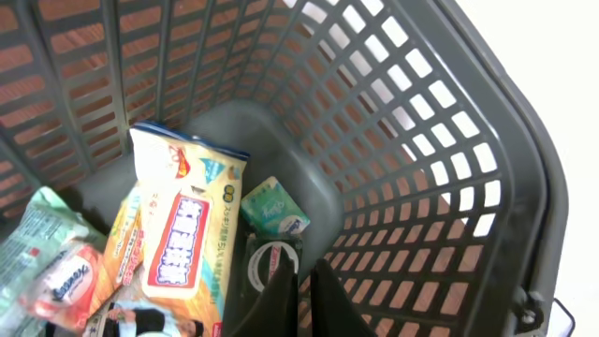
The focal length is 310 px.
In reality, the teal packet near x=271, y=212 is 2 inches wide.
